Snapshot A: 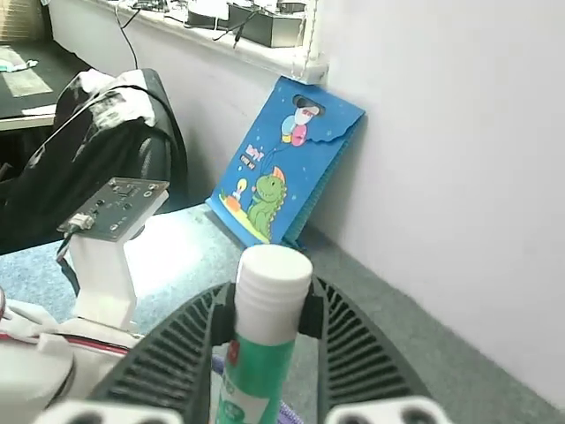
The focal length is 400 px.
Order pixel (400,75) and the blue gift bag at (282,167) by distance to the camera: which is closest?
pixel (400,75)
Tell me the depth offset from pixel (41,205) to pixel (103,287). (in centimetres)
-45.9 cm
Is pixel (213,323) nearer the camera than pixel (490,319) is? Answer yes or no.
yes
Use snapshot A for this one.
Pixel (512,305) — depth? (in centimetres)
45.5 cm
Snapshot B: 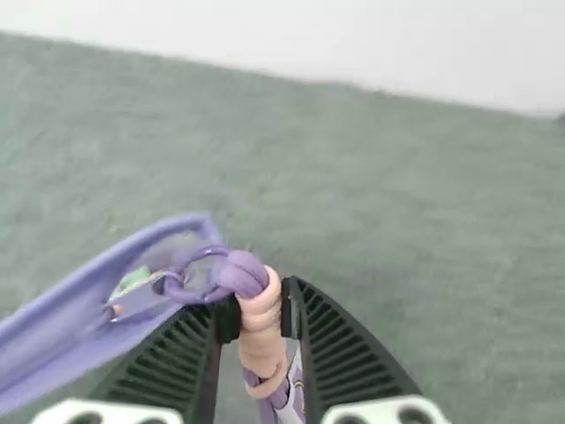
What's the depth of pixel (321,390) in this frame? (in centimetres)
8.2 cm
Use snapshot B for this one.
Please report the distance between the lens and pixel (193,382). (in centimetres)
8.3 cm
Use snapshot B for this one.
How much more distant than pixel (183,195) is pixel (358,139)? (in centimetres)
5.8 cm
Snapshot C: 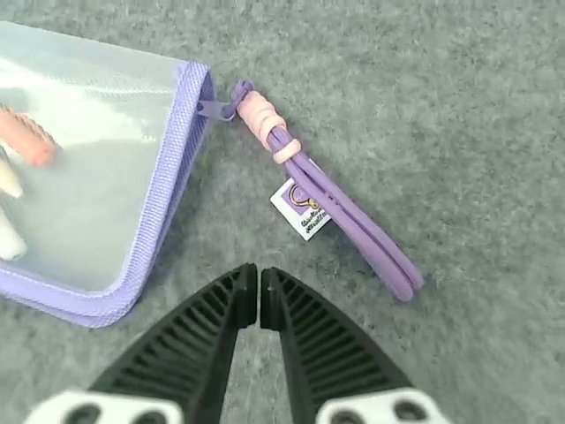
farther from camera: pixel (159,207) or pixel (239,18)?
pixel (239,18)
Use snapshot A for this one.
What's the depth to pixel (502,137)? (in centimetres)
42.3 cm
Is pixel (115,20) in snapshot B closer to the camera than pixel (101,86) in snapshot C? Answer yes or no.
no
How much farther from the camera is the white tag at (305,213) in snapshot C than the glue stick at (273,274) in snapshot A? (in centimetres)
8.3 cm
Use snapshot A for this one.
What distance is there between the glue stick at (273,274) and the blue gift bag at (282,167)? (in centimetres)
49.7 cm
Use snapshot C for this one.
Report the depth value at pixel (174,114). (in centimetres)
18.1 cm
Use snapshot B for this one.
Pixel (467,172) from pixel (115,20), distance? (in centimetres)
38.3 cm
